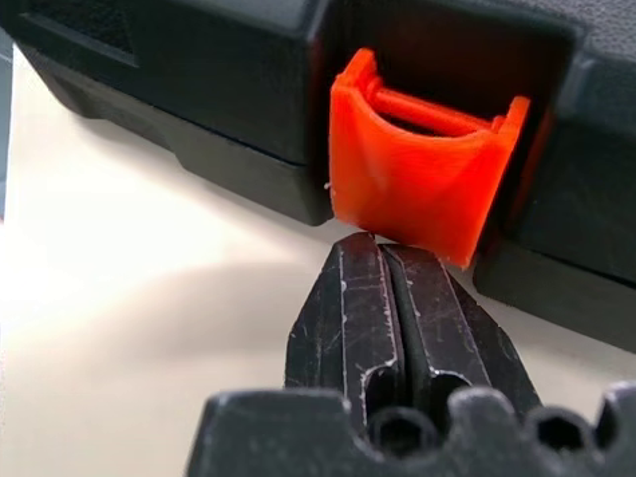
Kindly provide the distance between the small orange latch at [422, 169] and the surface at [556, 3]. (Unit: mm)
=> The distance is about 27 mm.
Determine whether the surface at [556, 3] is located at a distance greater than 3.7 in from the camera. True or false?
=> false
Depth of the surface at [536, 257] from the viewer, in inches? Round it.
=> Estimated at 3 in.
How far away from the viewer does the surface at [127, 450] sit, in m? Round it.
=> About 0.10 m.
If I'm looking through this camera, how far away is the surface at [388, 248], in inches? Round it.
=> Close to 3 in.
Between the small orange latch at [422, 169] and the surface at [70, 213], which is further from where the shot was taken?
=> The surface at [70, 213] is further away.
